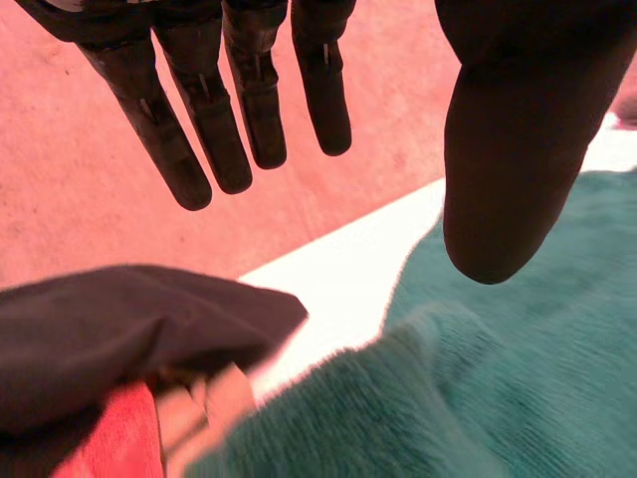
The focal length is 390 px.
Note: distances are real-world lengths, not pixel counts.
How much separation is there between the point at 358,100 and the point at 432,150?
0.606 ft

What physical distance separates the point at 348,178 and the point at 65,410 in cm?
57.0

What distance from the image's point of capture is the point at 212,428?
0.905 feet

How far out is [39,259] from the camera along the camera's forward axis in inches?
21.95

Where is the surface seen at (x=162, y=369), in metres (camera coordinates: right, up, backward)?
(-0.113, -0.092, -0.281)

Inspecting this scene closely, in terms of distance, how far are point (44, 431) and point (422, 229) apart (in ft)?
1.511

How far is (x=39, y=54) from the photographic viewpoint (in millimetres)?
523

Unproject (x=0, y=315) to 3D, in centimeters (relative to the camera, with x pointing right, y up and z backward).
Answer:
(-20.9, -4.8, -25.4)

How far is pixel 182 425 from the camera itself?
26.5 centimetres

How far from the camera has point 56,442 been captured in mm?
224

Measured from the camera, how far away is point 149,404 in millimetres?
261

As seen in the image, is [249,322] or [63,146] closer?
[249,322]

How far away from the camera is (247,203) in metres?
0.655

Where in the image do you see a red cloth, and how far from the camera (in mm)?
(110,438), 233 mm

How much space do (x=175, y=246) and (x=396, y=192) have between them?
16.30 inches

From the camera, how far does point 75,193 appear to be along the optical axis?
561 millimetres

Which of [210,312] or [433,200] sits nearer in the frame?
[210,312]

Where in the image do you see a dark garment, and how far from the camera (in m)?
(110, 330), 0.264 m

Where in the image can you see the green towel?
(518,378)

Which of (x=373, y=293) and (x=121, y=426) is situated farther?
(x=373, y=293)
